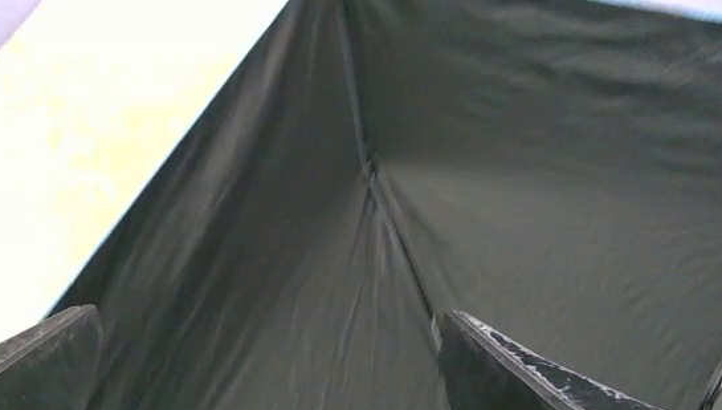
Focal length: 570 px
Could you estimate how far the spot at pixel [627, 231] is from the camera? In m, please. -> Estimated at 0.424 metres.
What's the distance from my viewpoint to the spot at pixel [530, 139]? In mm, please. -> Approximately 387 millimetres.
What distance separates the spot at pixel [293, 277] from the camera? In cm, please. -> The depth is 39.0 centimetres.
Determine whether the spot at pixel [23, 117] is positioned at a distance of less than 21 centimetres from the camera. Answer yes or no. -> No.
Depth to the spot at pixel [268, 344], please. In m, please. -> 0.378 metres or so.
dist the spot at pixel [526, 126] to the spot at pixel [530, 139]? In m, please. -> The distance is about 0.011 metres.
